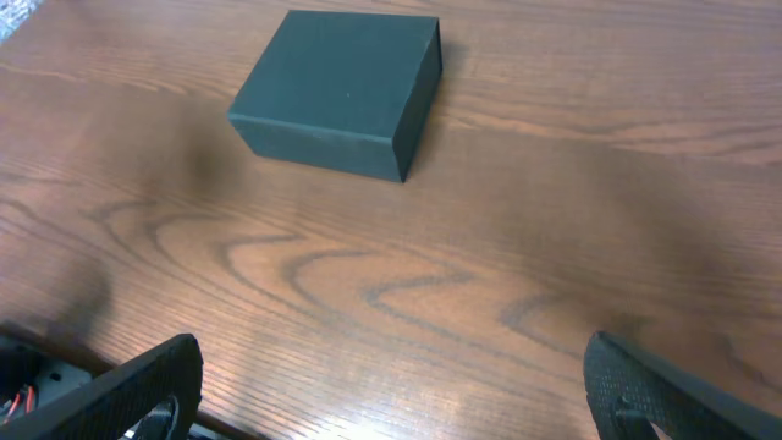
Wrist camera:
Are the gripper fingertips closer than 60 cm to the box seen at <330, 110>?
A: Yes
B: No
=> A
